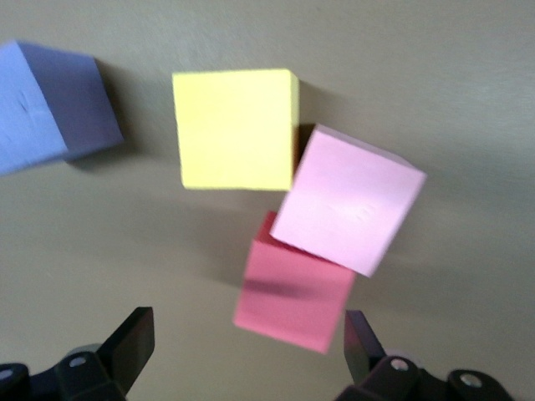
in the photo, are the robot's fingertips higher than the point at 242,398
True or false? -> true
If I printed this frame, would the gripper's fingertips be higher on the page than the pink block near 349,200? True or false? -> false
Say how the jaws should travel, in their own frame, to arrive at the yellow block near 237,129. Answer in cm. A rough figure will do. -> left by 1cm; up by 10cm; forward by 1cm
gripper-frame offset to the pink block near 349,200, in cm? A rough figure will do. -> right by 5cm; up by 6cm; forward by 1cm
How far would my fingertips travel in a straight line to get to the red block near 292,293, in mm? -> ~36mm
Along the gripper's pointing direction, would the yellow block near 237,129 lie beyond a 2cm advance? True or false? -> false
